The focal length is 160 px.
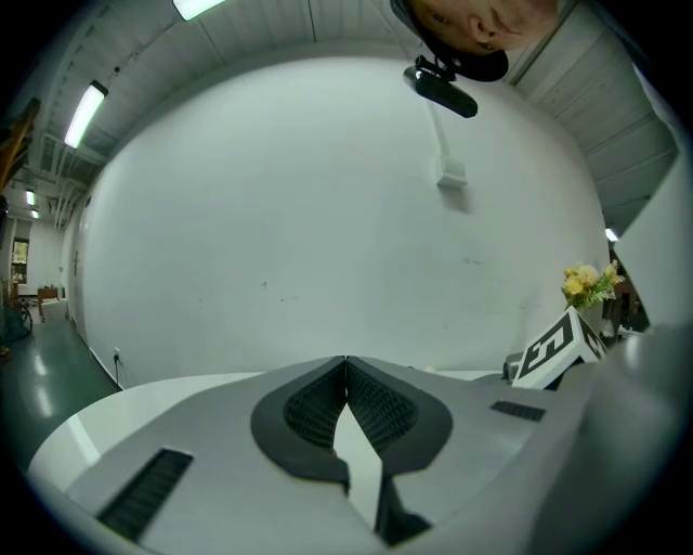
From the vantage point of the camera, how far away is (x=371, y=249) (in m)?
0.411

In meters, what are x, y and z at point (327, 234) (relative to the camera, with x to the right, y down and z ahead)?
(-0.051, -0.111, 0.413)

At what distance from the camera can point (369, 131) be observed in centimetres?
41.7

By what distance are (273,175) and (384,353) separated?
60.4 centimetres

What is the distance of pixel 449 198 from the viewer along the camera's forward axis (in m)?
0.410

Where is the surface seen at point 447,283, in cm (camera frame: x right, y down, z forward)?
(27.5, 1.6, 40.7)

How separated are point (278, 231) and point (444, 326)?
0.526 m

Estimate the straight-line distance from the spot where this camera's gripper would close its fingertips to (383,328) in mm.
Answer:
321

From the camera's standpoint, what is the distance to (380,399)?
0.070m

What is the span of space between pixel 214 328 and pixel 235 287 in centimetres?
15.9

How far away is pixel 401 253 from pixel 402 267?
1.45 inches

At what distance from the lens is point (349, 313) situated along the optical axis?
1.345 feet

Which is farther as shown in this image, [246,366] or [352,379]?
[246,366]

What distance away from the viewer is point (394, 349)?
1.337 ft

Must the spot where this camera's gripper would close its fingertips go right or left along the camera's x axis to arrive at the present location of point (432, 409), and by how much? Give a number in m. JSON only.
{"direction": "right", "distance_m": 0.025}

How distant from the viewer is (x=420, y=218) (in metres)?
0.410

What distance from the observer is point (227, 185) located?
42.1 cm

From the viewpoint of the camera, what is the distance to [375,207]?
412 mm

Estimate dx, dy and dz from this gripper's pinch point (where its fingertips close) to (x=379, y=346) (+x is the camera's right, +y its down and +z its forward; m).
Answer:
(0.077, 0.128, 0.298)

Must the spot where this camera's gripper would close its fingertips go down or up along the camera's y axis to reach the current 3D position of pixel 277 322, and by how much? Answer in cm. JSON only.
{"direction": "down", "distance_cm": 6.8}

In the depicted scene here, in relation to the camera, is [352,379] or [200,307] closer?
[352,379]

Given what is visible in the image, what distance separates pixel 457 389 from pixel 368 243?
0.381 metres

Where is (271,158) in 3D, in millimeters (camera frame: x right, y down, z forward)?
(-238, -373, 420)

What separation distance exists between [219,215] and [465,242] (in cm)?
74.9

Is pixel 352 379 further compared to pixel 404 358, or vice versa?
pixel 404 358
